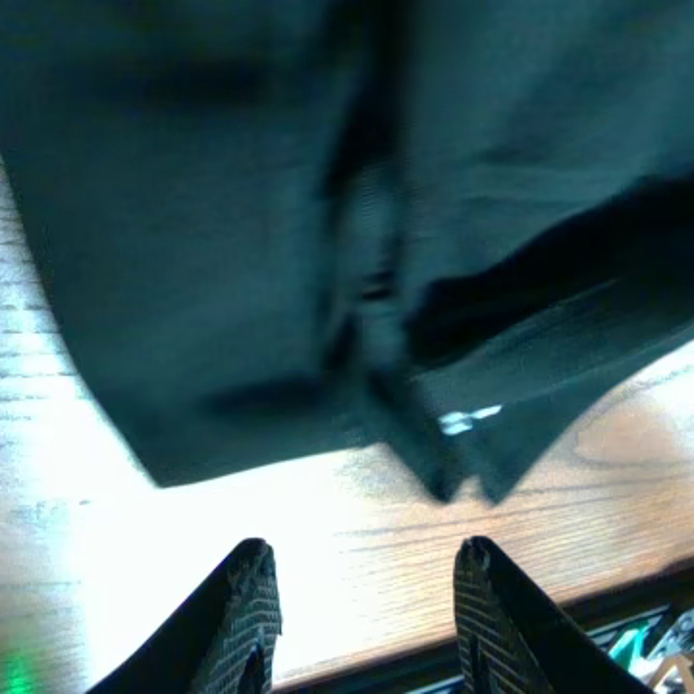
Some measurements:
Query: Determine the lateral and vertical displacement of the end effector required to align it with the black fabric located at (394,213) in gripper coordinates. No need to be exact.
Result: right: 1 cm and up: 3 cm
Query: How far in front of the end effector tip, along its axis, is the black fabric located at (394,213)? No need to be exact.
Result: 10 cm
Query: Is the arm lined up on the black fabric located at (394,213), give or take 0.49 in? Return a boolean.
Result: false
